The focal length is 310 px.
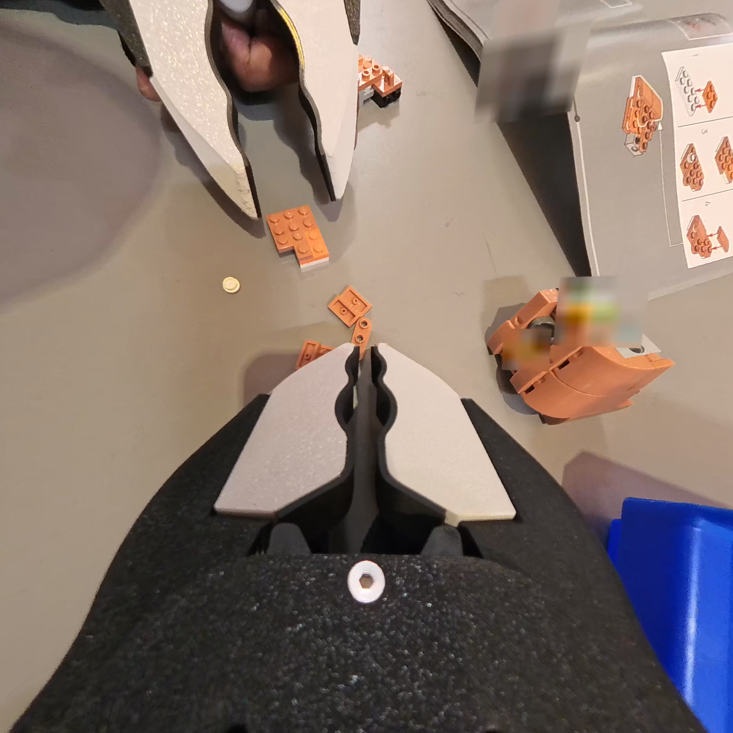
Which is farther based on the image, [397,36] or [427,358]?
[397,36]

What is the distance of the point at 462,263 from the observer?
0.175 m

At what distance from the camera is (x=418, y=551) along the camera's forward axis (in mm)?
136

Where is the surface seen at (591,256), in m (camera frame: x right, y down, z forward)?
(0.123, -0.060, 0.168)

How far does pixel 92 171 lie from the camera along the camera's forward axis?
16.8 cm

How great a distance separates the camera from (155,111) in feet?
0.595

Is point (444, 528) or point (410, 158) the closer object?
point (444, 528)

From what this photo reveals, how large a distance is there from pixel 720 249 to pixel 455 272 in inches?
6.48

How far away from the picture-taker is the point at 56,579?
0.122 m

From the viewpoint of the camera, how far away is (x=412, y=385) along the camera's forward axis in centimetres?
10.2

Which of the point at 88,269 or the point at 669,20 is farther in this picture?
the point at 669,20

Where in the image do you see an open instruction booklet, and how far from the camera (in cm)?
[642,139], 16.7 cm

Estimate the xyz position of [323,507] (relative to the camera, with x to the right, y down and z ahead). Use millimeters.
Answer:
(-10, 32, 70)

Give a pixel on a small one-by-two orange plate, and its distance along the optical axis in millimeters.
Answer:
(361, 330), 158 millimeters

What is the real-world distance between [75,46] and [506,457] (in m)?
0.325

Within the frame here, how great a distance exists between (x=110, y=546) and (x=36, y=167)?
7.88 inches

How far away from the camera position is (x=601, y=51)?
16.2cm

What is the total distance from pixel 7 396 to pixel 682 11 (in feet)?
1.711

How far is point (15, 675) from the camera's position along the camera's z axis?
0.114 m
